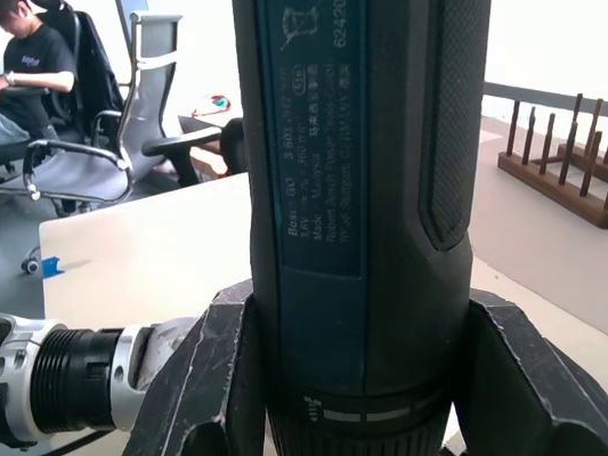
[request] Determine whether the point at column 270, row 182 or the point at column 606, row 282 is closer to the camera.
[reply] The point at column 270, row 182.
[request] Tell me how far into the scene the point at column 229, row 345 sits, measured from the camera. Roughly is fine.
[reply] 7 cm.
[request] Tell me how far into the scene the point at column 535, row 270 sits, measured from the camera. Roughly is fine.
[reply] 44 cm.
